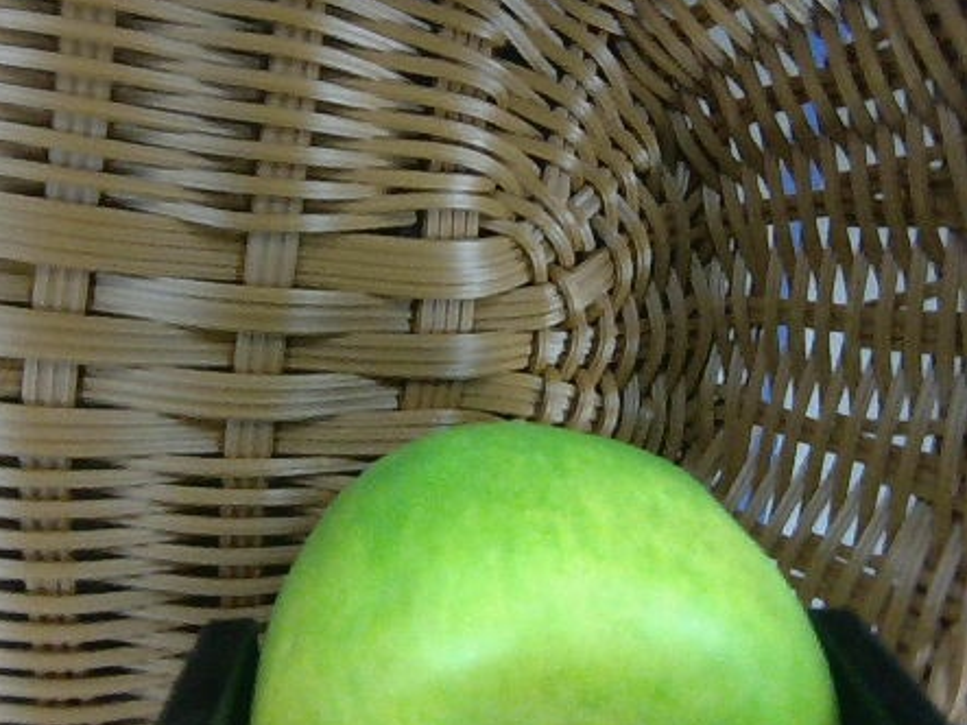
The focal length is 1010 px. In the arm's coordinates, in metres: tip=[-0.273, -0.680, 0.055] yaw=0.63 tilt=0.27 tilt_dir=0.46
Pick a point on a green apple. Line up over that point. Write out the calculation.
Green apple: at (524, 619)
Where the gripper would land: (452, 548)
Error right in the picture ≈ -0.013 m, ignoring height (the point only appears right of the landing spot because of the viewpoint)
Error up in the picture ≈ 0.024 m, ignoring height (the point only appears below the landing spot because of the viewpoint)
Picture right, in the arm's axes = (cos(yaw), sin(yaw)) = (cos(0.63), sin(0.63)) = (0.808, 0.589)
Picture up, in the arm's axes = (-sin(yaw), cos(yaw)) = (-0.589, 0.808)
Move = error right · picture right + error up · picture up = -0.013 · (0.808, 0.589) + 0.024 · (-0.589, 0.808) = (-0.025, 0.012) m
Goal = tip + move = (-0.273, -0.680) + (-0.025, 0.012) = (-0.298, -0.668) m
Distance to move = √((-0.025)² + 0.012²) = 0.028 m
Lined up before the move (within 0.02 m)? 0.028 ≥ 0.02, so no
